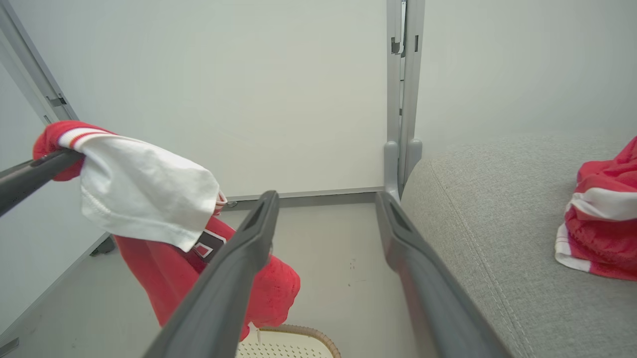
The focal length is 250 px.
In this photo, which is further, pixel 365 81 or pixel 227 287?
pixel 365 81

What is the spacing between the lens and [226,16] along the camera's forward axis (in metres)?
0.58

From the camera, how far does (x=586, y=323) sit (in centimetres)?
17.1

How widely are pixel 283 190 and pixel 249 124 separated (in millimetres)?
252

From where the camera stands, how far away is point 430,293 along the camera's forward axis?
64 mm

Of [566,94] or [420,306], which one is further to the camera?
[566,94]

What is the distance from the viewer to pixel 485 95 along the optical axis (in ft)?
2.04

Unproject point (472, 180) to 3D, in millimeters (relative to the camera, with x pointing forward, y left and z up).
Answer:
(338, -216, -4)

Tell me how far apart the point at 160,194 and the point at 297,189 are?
2.102 feet

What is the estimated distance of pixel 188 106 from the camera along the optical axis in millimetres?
709

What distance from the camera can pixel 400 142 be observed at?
2.363 feet

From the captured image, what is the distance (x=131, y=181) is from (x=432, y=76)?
661mm

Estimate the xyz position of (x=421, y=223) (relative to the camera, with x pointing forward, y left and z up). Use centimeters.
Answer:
(37.1, -15.9, -6.9)

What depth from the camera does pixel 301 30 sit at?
58.2cm

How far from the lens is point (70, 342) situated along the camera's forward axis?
0.58 meters

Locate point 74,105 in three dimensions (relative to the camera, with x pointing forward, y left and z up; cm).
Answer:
(73.3, 75.9, 22.7)

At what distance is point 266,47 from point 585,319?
0.70 m

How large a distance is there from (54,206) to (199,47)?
1.978ft

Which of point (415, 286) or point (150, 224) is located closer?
point (415, 286)

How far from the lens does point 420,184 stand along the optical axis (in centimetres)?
41.7

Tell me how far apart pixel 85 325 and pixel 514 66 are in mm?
1289

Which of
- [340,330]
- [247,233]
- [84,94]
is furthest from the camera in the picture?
[84,94]

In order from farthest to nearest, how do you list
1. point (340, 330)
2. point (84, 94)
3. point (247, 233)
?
1. point (84, 94)
2. point (340, 330)
3. point (247, 233)
